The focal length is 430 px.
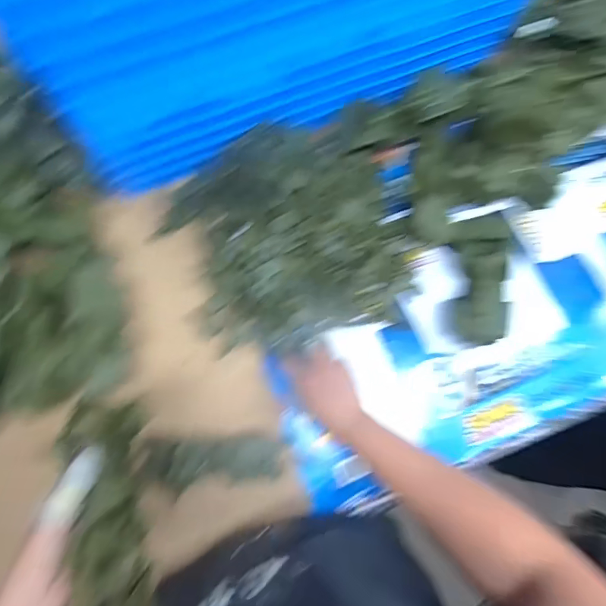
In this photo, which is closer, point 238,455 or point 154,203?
point 238,455

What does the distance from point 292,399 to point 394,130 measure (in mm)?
404

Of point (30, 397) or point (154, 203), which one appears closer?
point (30, 397)

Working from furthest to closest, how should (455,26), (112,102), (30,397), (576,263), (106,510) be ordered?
(576,263) > (455,26) > (30,397) > (112,102) > (106,510)

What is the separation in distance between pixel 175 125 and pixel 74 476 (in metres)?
0.393

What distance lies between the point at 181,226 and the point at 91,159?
0.462ft

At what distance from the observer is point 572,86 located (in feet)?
2.248

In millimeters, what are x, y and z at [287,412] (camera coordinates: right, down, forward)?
(-21, 138, 551)

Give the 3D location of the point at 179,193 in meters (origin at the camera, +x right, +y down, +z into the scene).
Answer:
(-0.179, -0.160, 0.605)

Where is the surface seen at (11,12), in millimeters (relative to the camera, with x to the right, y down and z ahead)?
(-225, -224, 312)

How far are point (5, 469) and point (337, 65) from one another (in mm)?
748

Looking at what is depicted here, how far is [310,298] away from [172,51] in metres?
0.325

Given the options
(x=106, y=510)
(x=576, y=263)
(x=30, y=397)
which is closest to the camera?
(x=106, y=510)

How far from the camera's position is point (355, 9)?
1.592 feet

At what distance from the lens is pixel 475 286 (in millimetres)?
592

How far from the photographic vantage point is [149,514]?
49.9 cm

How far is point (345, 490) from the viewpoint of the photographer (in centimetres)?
53.4

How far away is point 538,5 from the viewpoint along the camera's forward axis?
657 mm

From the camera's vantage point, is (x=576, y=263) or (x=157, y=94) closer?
(x=157, y=94)

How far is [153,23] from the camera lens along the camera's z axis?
1.289 feet

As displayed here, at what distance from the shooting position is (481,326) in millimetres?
571

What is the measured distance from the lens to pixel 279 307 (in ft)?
1.860

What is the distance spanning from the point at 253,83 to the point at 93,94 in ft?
0.606
